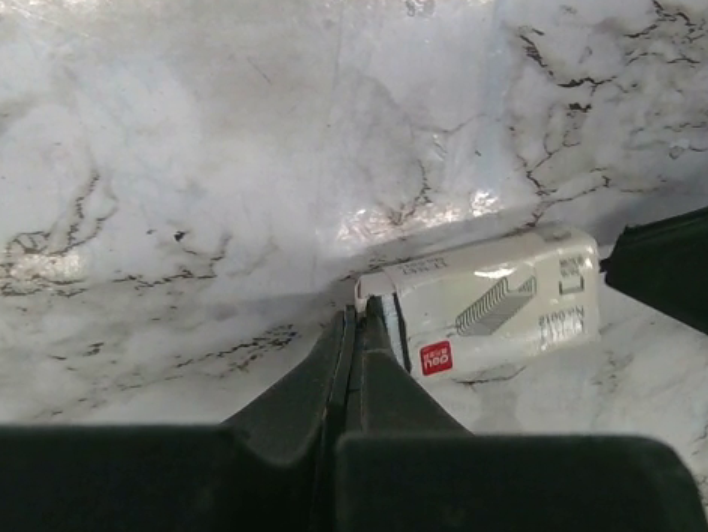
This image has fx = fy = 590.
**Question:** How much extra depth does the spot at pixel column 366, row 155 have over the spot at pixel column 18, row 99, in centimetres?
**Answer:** 2.2

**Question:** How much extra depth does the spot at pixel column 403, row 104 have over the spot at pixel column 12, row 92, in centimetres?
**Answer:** 2.0

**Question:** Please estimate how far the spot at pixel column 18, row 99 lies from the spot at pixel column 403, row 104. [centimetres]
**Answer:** 8.5

